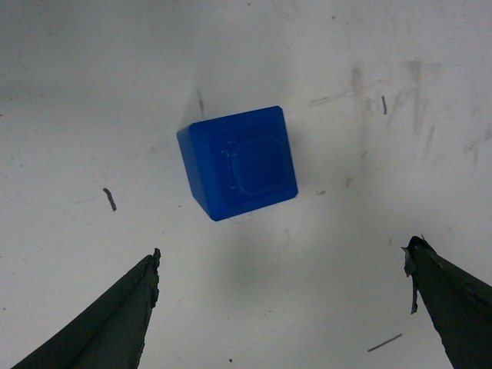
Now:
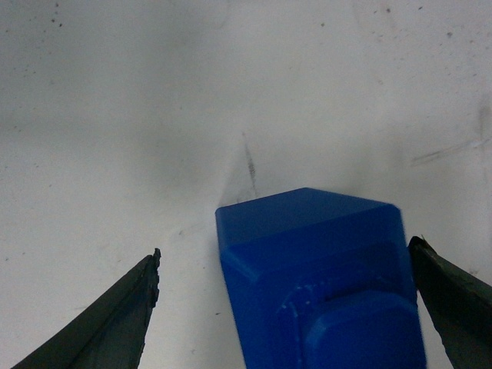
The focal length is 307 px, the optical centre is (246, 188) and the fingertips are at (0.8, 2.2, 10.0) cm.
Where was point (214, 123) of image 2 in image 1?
[174, 71]
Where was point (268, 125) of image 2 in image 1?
[212, 74]
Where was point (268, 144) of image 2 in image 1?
[212, 87]
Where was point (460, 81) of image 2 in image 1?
[340, 50]
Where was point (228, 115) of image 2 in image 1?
[184, 66]
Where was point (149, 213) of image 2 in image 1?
[129, 134]
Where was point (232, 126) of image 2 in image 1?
[187, 73]
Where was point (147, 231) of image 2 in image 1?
[127, 147]
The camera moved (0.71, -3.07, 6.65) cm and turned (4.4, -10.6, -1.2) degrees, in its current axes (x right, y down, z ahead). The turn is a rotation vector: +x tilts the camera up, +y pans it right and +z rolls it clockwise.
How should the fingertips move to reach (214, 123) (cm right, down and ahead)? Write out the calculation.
Same point in image 1: (174, 71)
Lens distortion: small
Corrected for the turn = (174, 71) rotated by (-4.4, 10.6, 1.2) degrees = (235, 99)
Parallax in y = 99 - 123 = -24 px
Pixels from centre = 99 - 188 = -89 px
Depth = (focal length * move down - pixels from centre * move ahead) / parallax = (307 * (-3.07) - (-89) * 6.65) / (-24) = (-942.49 - (-591.85)) / (-24) = -350.64 / (-24) = 14.6 cm
Right of the camera = (x - centre x) * depth / focal length = (214 - 246) * 14.6 / 307 = -1.5 cm
Down from the camera = (y - centre y) * depth / focal length = (123 - 188) * 14.6 / 307 = -3.1 cm
Offset = (right, down, depth) - fingertips = (-1.5, -3.1, 14.6) - (0.8, 2.2, 10.0) = (-2.3, -5.3, 4.6) cm
Between the fingers? no
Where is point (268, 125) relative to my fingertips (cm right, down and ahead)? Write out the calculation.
Same point in image 1: (212, 74)
Lens distortion: small
Corrected for the turn = (212, 74) rotated by (-4.4, 10.6, 1.2) degrees = (271, 100)
Parallax in y = 100 - 125 = -25 px
Pixels from centre = 100 - 188 = -88 px
Depth = (focal length * move down - pixels from centre * move ahead) / parallax = (307 * (-3.07) - (-88) * 6.65) / (-25) = (-942.49 - (-585.2)) / (-25) = -357.29 / (-25) = 14.3 cm
Right of the camera = (x - centre x) * depth / focal length = (268 - 246) * 14.3 / 307 = 1.0 cm
Down from the camera = (y - centre y) * depth / focal length = (125 - 188) * 14.3 / 307 = -2.9 cm
Offset = (right, down, depth) - fingertips = (1.0, -2.9, 14.3) - (0.8, 2.2, 10.0) = (0.2, -5.1, 4.3) cm
Between the fingers? no
